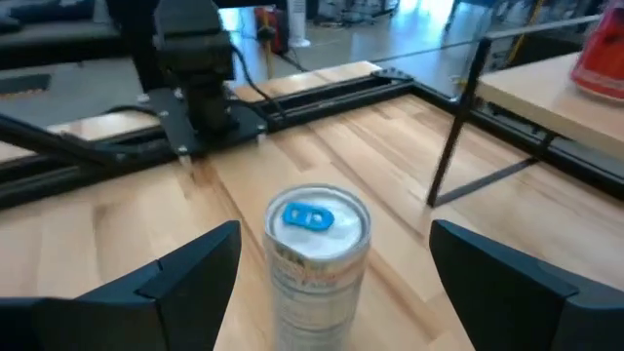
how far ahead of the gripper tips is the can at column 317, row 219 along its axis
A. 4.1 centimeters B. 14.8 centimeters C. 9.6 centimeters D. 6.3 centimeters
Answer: A. 4.1 centimeters
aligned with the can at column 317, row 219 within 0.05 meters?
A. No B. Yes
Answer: B. Yes
